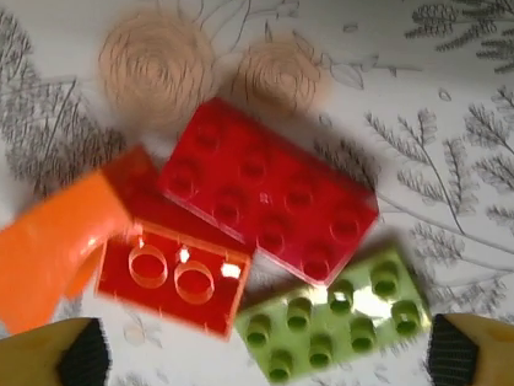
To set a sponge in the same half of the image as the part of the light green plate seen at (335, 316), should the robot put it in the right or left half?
right
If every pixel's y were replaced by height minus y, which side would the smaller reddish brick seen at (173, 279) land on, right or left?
left
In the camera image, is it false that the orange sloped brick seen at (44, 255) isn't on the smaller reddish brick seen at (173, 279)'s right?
no
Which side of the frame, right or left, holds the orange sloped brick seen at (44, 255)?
left
